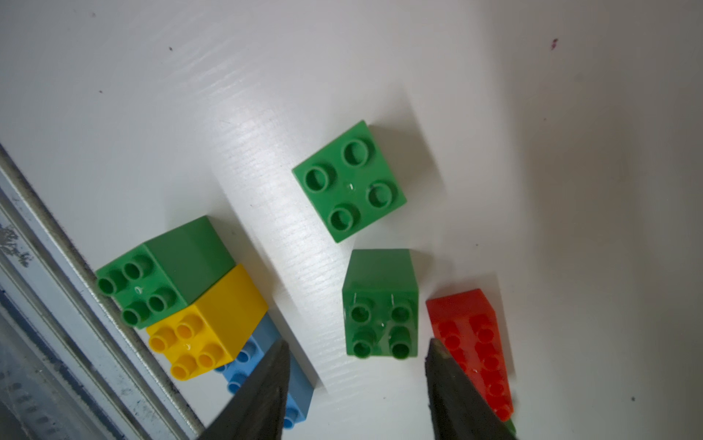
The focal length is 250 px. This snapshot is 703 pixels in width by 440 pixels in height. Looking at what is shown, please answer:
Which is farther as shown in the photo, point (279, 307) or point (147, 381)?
point (147, 381)

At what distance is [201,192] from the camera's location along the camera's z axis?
0.435 feet

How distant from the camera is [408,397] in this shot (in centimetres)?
16.3

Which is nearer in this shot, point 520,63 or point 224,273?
point 520,63

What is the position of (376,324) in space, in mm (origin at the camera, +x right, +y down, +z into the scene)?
(9, 43, 106)

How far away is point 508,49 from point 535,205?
69 millimetres

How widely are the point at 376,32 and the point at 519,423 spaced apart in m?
0.23

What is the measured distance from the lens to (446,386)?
0.08 m

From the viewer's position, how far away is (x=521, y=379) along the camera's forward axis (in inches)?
6.10

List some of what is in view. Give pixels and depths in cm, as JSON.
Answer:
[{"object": "red brick", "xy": [471, 343], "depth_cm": 12.7}, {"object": "worktop", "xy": [570, 152], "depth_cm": 11.8}]

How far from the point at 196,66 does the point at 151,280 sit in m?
0.09

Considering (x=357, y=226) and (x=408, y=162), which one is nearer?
(x=357, y=226)

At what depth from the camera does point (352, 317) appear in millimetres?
104

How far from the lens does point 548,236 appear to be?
0.424 feet

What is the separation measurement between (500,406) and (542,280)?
6.7 centimetres

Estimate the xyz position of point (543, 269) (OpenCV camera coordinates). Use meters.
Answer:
(0.102, 0.027, 0.134)

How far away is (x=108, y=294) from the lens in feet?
0.35

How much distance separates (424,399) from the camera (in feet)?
0.54
